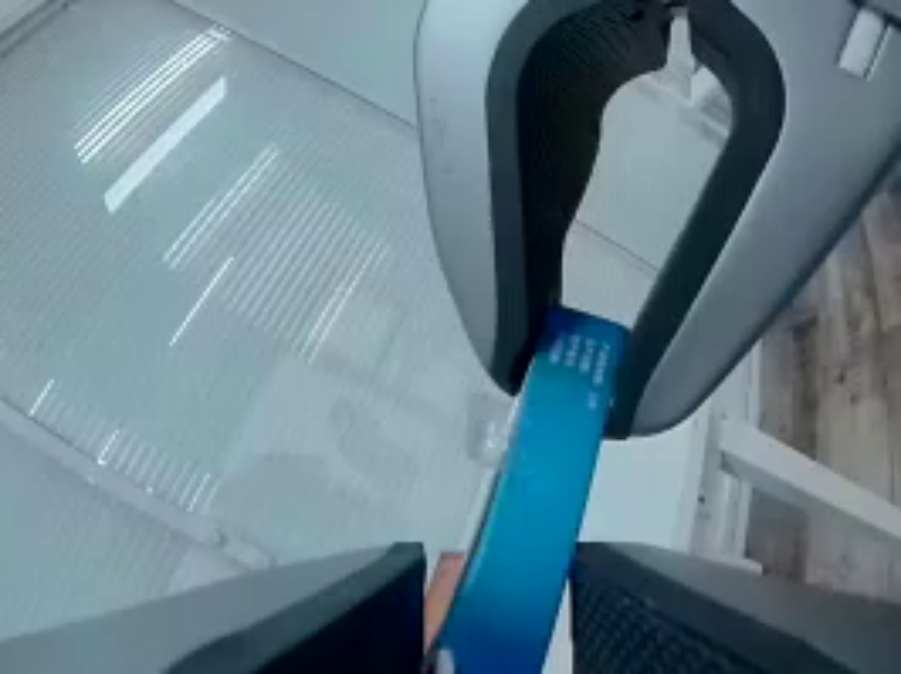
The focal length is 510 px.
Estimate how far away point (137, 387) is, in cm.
83.7
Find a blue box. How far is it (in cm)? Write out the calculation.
Pixel: (513, 533)
Edges: (488, 498), (579, 525)
Apparent span = sqrt((579 - 488)^2 + (525 - 498)^2) = 95 px
Real span ≈ 1.9 cm
Distance from the camera = focal length * real span / apparent span = 510 * 1.9 / 95 = 10.2 cm
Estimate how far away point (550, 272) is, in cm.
12.5
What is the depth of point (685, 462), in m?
0.50
